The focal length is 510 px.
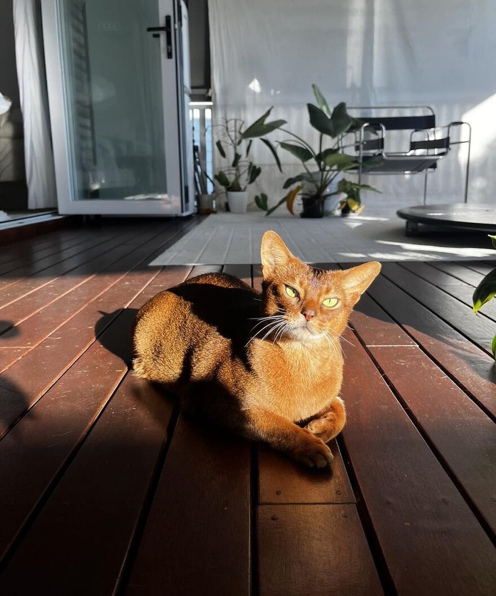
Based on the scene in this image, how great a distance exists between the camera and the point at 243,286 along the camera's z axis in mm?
1367

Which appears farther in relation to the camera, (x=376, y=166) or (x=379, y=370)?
(x=376, y=166)

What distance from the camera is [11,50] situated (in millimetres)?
5504

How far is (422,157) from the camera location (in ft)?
16.7

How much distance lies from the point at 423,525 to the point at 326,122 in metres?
4.59

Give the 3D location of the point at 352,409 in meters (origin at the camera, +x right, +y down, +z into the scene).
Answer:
(0.23, 0.24, 1.09)

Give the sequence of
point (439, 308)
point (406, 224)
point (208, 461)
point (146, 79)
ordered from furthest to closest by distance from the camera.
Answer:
1. point (146, 79)
2. point (406, 224)
3. point (439, 308)
4. point (208, 461)

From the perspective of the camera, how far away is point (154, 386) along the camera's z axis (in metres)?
1.21

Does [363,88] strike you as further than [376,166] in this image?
Yes

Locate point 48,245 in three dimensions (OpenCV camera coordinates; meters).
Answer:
(-1.37, -0.36, 3.47)

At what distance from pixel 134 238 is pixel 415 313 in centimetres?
252

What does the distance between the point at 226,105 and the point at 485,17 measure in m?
3.46

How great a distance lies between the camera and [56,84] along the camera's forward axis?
14.7 ft

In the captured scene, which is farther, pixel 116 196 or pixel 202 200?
pixel 202 200

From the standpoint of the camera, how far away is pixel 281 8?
253 inches

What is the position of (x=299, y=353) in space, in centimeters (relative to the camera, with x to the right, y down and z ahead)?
(10, 11, 96)

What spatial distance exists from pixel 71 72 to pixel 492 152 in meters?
5.31

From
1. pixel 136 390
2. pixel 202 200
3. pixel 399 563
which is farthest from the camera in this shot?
pixel 202 200

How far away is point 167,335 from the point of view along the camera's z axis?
1216mm

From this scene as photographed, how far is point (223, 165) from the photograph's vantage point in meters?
6.89

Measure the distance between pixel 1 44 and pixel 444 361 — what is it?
19.6 feet

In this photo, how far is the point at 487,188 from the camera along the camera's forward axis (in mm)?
6875

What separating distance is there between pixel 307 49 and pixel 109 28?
2936mm
